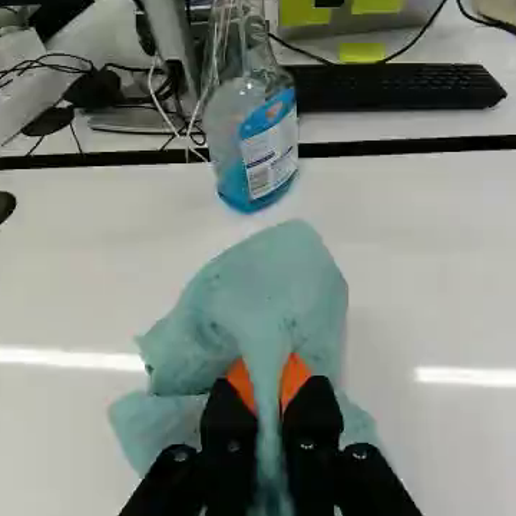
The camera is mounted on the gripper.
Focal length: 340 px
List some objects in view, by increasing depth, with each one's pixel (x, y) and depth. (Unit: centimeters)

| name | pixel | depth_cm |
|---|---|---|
| black keyboard | [387, 86] | 49.7 |
| yellow sticky note | [347, 52] | 61.8 |

